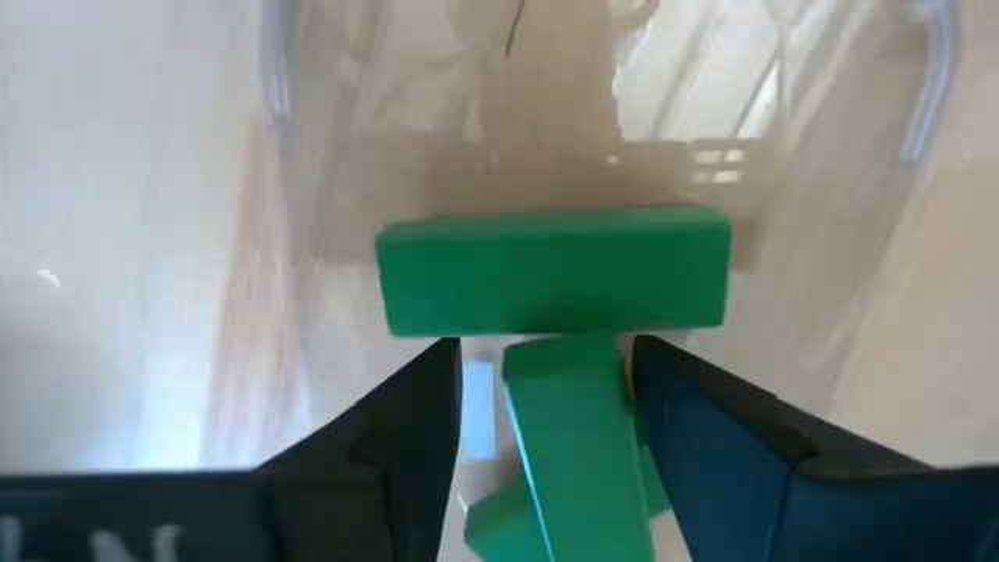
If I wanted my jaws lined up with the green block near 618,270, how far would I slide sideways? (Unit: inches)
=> right 0.5 inches
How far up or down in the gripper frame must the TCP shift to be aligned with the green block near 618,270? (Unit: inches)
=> up 0.9 inches
